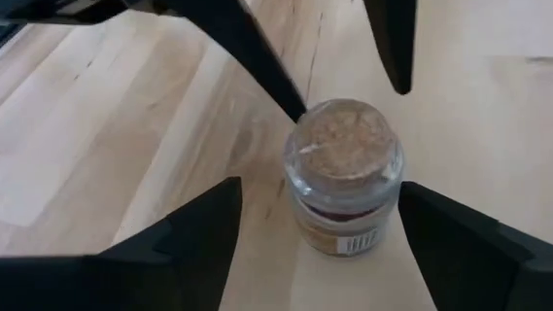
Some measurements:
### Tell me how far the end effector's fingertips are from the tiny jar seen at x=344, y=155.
~21 mm

